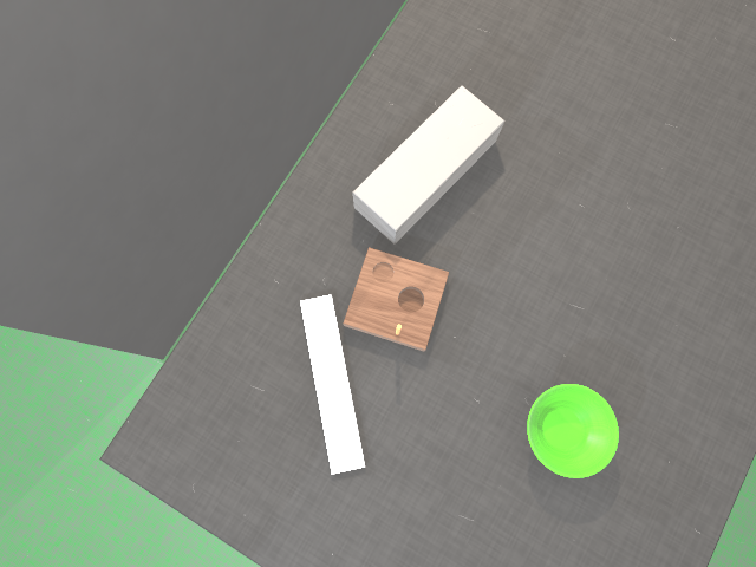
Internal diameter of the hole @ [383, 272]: 2 centimetres
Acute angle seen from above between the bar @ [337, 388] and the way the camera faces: 12 deg
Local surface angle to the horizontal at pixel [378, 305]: 0 deg
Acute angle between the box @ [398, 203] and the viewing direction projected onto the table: 44 deg
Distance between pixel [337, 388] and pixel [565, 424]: 23 centimetres
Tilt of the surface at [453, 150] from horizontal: 0 deg
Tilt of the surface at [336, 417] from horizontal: 0 deg
